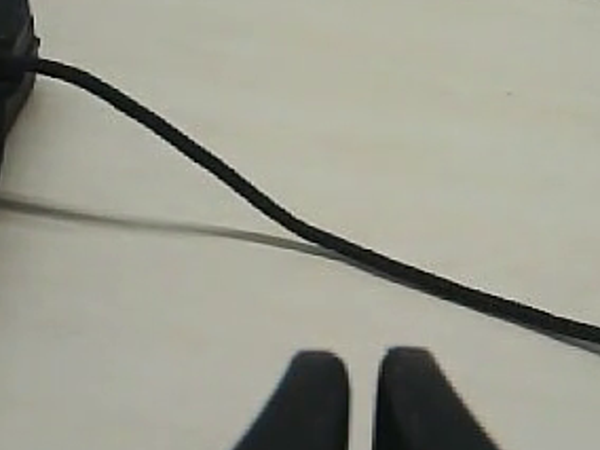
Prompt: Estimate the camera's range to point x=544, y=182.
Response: 49.7 centimetres

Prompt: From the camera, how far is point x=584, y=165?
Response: 51.2 centimetres

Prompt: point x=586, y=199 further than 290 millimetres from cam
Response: Yep

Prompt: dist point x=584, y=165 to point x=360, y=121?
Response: 11.4 centimetres

